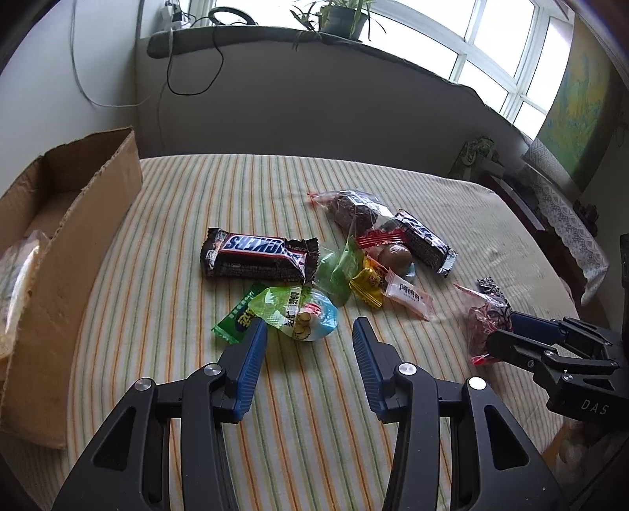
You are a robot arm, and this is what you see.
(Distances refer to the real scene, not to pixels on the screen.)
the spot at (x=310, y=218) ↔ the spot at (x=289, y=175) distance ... 7 cm
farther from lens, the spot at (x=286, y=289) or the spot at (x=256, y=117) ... the spot at (x=256, y=117)
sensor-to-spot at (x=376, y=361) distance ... 8 cm
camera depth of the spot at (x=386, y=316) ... 16 cm
